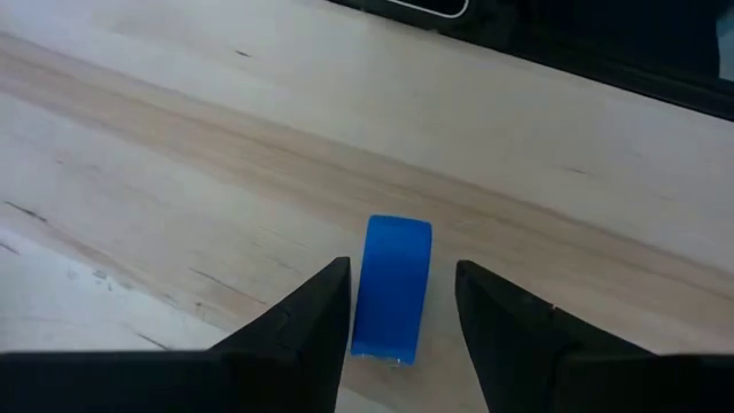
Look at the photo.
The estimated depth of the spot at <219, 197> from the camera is 13 centimetres.
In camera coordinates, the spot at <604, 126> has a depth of 14 centimetres.
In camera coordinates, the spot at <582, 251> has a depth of 12 centimetres.
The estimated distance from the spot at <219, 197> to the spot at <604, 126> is 15 centimetres.
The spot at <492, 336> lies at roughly 8 centimetres from the camera.
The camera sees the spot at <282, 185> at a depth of 14 centimetres.
